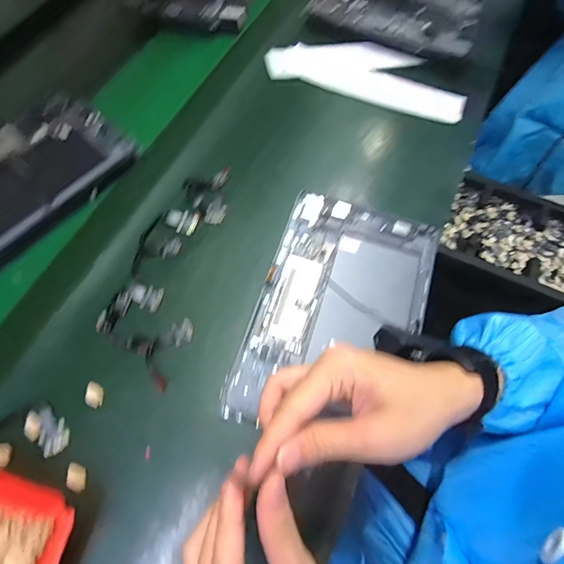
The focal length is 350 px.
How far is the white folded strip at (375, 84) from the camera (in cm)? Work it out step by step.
Edge pixels: (268, 50), (466, 101)
Physical size: about 31.2 cm
Size in the image = sqrt((466 - 268)^2 + (101 - 50)^2) = 204 px
Depth = focal length * physical size / size in the image = 350 * 31.2 / 204 = 53.5 cm
